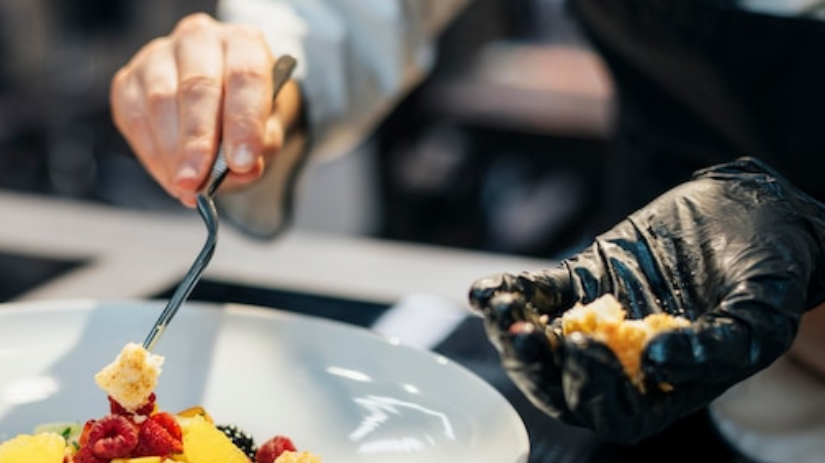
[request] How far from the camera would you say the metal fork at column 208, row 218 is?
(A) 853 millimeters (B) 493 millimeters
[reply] (A) 853 millimeters
